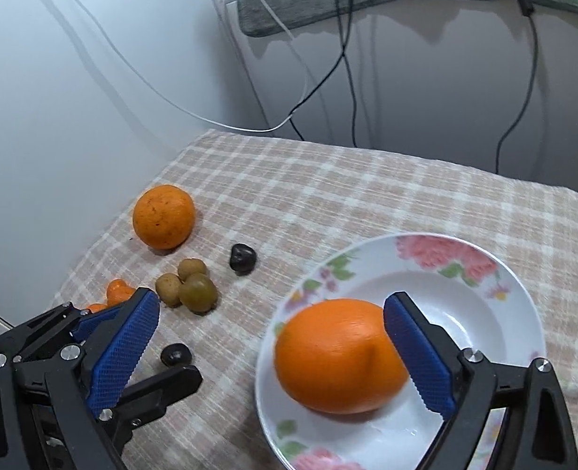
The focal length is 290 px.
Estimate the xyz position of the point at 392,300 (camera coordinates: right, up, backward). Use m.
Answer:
(0.040, -0.026, -0.106)

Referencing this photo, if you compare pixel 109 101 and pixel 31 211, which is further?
pixel 109 101

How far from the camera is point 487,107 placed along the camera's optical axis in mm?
308

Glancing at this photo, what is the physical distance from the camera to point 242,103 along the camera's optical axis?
0.532 metres

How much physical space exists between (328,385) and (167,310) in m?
0.180

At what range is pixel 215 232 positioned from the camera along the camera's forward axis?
0.299 meters

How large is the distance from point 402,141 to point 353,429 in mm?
436

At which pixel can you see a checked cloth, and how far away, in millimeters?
(385, 207), 255 millimeters

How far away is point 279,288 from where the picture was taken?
235mm

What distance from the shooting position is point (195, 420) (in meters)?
0.174

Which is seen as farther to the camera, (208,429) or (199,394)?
(199,394)

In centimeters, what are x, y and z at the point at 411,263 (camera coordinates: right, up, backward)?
(8.6, -2.1, -18.9)

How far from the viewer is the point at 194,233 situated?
306 millimetres

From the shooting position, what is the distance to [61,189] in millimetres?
302

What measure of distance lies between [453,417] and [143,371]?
240 millimetres

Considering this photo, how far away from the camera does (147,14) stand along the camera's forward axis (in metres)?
0.306

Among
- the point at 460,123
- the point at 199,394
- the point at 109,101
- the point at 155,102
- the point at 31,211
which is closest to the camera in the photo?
the point at 199,394

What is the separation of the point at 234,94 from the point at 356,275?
456mm

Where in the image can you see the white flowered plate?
[516,291]

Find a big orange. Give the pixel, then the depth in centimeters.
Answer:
[327, 353], 12.6 centimeters
